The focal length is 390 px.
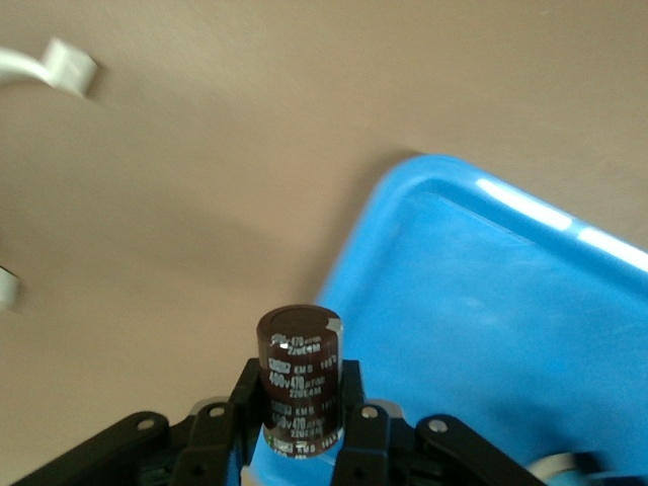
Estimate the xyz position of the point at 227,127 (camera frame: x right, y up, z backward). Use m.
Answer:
(-0.066, 0.080, -0.259)

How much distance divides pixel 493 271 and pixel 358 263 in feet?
0.313

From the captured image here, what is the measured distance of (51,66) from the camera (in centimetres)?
23.5

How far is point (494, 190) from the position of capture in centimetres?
22.4

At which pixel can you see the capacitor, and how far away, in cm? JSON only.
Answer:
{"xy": [300, 385], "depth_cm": 12.7}

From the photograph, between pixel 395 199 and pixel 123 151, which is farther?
pixel 123 151

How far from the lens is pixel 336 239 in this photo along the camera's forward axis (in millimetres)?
268

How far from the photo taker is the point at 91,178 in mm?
275

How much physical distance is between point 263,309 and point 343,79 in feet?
0.542

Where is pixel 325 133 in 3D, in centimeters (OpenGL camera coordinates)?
(-0.1, 7.4, -25.5)

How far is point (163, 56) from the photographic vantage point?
25.3 cm

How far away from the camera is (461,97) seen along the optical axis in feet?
0.797

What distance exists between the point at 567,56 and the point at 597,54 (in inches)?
0.67

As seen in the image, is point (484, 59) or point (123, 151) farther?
point (123, 151)

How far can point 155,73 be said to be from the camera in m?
0.256

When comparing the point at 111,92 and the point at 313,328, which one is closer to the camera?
the point at 313,328

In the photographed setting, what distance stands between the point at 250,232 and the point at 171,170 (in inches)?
2.69

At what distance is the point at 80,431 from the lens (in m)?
0.322
